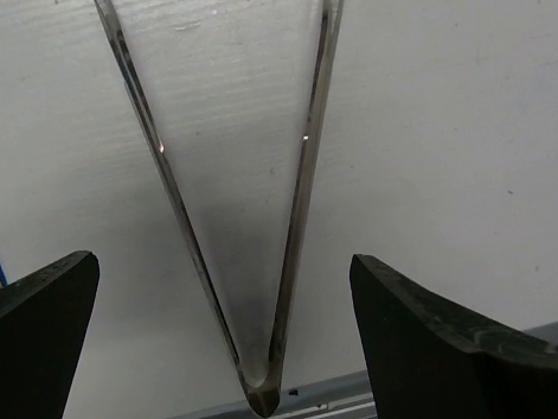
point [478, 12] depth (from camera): 22.5 centimetres
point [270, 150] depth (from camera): 22.9 centimetres
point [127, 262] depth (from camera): 23.5 centimetres
